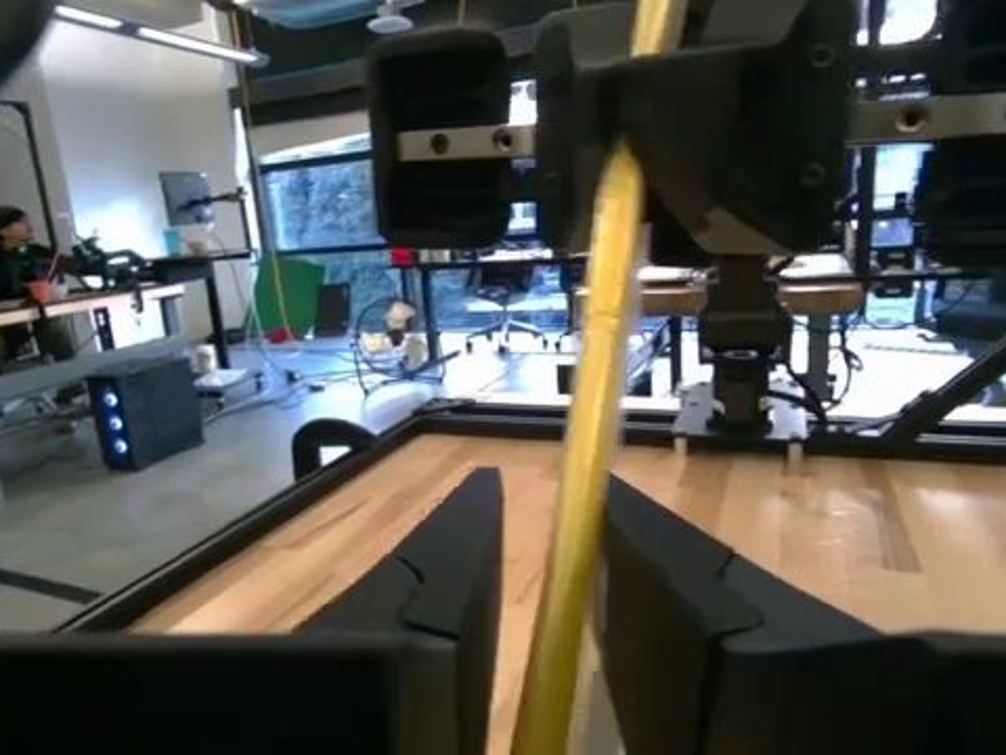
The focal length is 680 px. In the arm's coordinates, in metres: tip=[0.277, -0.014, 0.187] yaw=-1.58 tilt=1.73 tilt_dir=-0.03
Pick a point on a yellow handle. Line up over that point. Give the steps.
Yellow handle: pixel (589, 357)
Going straight down, the gripper lands: below the picture
Error right in the picture: about 0.007 m
Error up in the picture: about -0.008 m, after correcting for the viewing angle (in raw pixels, the point is above the landing spot)
Picture right, in the arm's axes = (cos(yaw), sin(yaw)) = (cos(-1.58), sin(-1.58)) = (-0.009, -1.000)
Picture up, in the arm's axes = (-sin(yaw), cos(yaw)) = (1.000, -0.009)
Move = error right * picture right + error up * picture up = 0.007 * (-0.009, -1.000) + (-0.008) * (1.000, -0.009) = (-0.008, -0.007) m
New position = tip + move = (0.277, -0.014) + (-0.008, -0.007) = (0.269, -0.021) m
Length of the move = sqrt((-0.008)^2 + (-0.007)^2) = 0.011 m
Lined up to begin with (within 0.02 m)? 0.011 < 0.02, so yes
